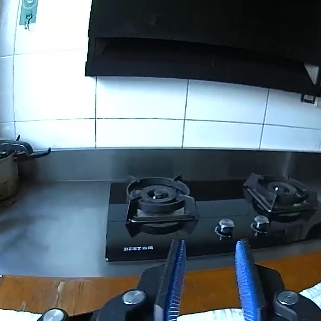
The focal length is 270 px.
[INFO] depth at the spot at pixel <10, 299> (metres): 0.423
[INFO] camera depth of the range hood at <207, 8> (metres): 0.769
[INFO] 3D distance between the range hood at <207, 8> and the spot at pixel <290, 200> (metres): 0.705
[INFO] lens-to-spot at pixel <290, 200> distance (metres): 0.812
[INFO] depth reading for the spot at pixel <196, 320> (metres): 0.405
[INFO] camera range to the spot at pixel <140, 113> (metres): 0.969
